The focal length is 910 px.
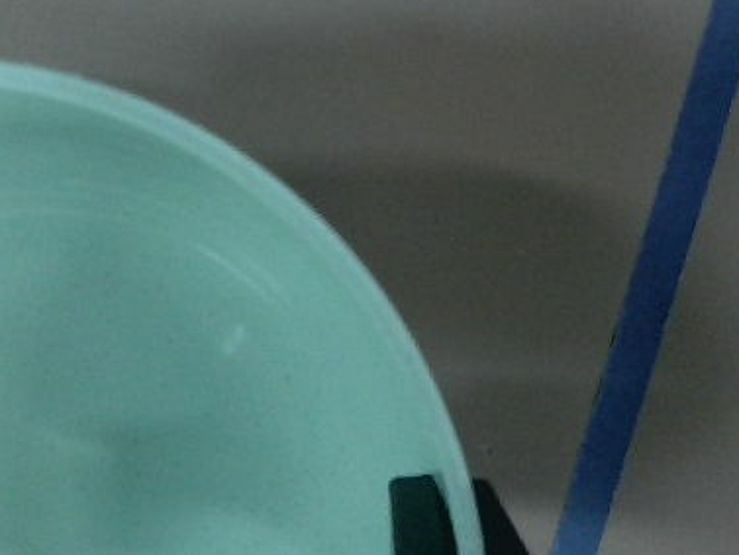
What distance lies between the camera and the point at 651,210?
183 mm

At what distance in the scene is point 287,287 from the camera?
0.170 meters

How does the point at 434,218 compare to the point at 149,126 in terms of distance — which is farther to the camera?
the point at 434,218

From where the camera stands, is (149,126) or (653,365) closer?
(149,126)

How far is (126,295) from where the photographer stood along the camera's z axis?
17.2 centimetres

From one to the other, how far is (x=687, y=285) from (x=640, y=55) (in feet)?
0.156

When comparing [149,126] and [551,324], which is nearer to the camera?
[149,126]

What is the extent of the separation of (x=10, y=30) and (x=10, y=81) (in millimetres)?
57

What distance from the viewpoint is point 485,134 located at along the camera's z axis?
180mm

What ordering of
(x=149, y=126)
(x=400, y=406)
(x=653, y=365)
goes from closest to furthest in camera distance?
1. (x=149, y=126)
2. (x=400, y=406)
3. (x=653, y=365)

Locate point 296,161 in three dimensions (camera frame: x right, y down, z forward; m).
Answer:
(-0.015, -0.023, 0.181)

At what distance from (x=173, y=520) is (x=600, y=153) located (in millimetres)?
111

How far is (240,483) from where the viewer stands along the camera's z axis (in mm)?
180

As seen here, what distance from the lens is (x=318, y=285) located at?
170mm

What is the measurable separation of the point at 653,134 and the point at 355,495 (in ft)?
0.299

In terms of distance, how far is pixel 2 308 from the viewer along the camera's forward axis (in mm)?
172

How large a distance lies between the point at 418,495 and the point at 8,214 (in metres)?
0.088

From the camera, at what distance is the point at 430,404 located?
17.1 cm

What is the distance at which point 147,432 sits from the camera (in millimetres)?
179

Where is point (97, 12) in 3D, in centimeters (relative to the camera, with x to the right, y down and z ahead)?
(-5.4, -5.2, 17.7)

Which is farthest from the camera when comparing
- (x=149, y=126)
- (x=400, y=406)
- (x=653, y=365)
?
(x=653, y=365)

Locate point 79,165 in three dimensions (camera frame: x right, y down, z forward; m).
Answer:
(-0.051, -0.020, 0.158)

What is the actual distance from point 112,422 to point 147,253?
34 mm
